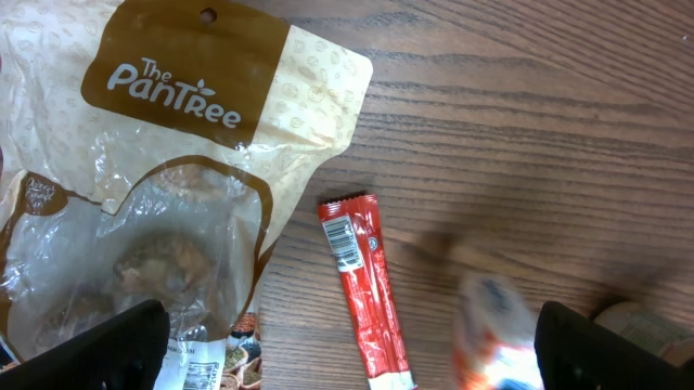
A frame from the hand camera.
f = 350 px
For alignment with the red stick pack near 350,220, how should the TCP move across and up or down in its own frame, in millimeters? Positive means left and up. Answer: [-2, -27]
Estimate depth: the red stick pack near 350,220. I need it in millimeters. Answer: 197
